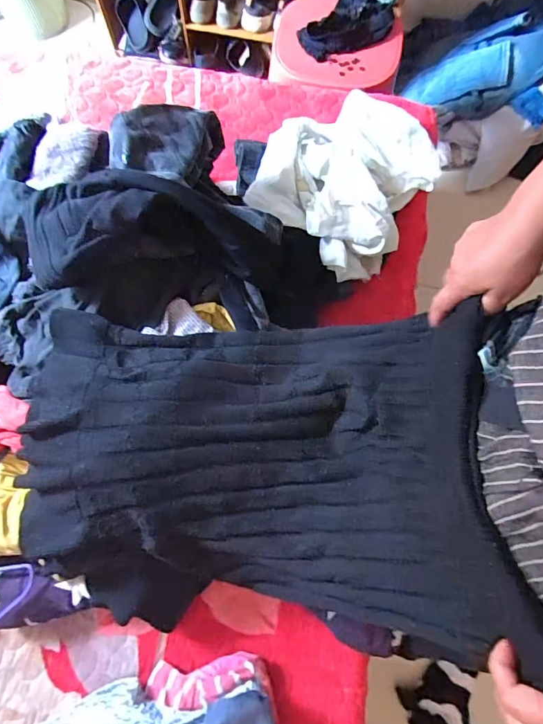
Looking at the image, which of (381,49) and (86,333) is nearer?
(86,333)

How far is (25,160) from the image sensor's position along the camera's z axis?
686 millimetres

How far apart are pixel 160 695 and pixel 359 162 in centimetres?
84.2

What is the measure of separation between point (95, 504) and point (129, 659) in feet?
0.903

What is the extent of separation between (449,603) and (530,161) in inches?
56.71

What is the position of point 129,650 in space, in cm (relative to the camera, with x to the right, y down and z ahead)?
(-20.0, 39.8, 62.5)

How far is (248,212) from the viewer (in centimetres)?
58.0

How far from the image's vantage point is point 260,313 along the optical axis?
2.006ft

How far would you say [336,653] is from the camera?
0.634 meters

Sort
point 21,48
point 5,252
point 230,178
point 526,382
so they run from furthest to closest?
point 21,48 > point 230,178 > point 5,252 > point 526,382

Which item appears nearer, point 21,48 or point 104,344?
point 104,344

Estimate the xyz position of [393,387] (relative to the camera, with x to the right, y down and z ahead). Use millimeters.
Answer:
(126, 24, 454)

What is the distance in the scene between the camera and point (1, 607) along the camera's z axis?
0.582m

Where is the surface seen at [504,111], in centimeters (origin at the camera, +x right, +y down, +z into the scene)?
(71.0, -77.2, 125.5)

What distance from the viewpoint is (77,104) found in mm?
817

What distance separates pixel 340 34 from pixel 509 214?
0.812 meters

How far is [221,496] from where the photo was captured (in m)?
0.514

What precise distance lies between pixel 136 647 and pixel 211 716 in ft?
0.463

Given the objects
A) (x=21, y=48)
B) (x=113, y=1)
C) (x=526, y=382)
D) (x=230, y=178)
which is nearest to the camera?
(x=526, y=382)

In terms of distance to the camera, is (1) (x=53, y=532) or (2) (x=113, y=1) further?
(2) (x=113, y=1)

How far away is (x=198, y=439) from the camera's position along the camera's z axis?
1.682 ft

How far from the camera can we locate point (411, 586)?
1.396ft

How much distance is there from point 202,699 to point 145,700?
3.00 inches
